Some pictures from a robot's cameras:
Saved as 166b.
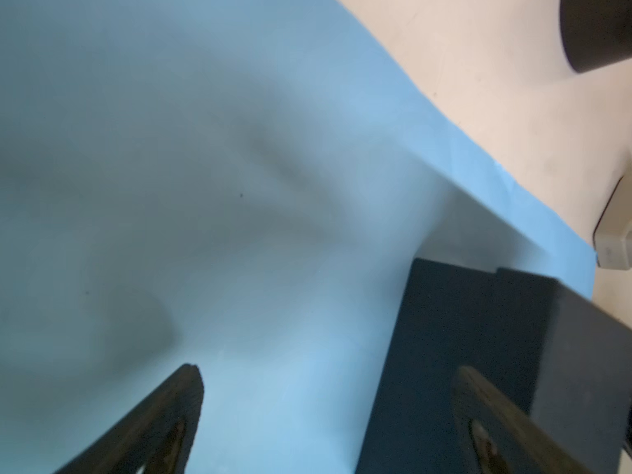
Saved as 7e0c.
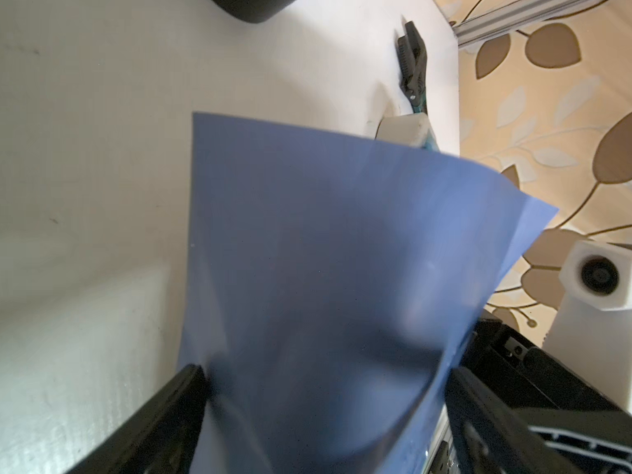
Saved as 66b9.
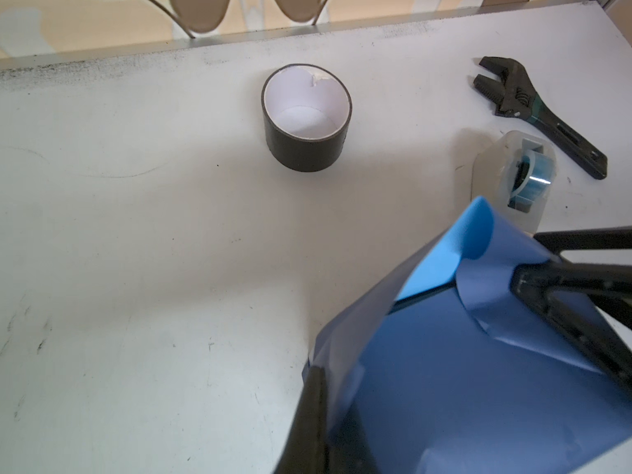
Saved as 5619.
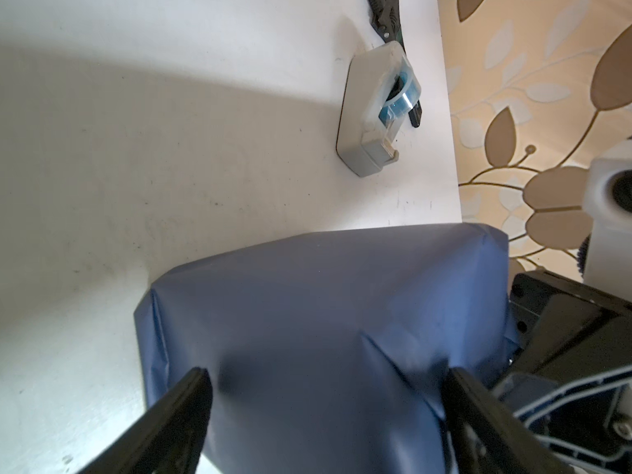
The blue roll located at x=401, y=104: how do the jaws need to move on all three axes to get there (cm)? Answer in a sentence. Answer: The blue roll located at x=401, y=104 is 7.2 cm to the right, 6.7 cm up and 22.0 cm forward.
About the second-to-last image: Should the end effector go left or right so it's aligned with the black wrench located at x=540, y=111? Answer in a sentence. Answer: It's right for the black wrench located at x=540, y=111.
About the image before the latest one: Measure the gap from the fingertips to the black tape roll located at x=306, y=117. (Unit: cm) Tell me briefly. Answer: 26.6 cm in a straight line.
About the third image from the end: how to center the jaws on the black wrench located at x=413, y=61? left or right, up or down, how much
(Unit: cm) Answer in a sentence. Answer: That's 11.2 cm to the right and 10.6 cm up.
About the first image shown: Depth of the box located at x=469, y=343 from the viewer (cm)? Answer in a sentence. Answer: The depth is 12.9 cm.
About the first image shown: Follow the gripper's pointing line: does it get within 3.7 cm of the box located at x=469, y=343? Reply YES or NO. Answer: NO.
